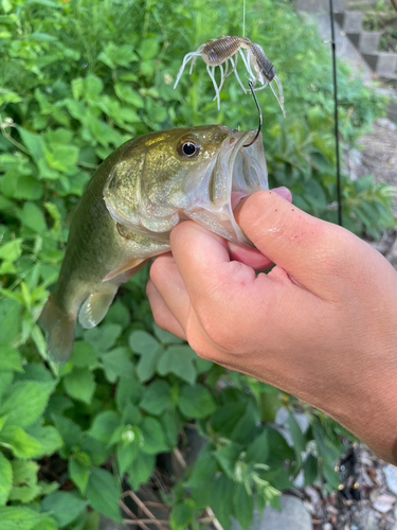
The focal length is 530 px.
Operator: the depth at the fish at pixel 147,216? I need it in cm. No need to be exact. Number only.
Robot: 39
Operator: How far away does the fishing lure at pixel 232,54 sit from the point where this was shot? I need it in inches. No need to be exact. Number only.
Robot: 12
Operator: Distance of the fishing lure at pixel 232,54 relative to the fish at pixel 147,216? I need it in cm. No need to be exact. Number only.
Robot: 14
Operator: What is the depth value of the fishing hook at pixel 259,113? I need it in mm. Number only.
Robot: 299
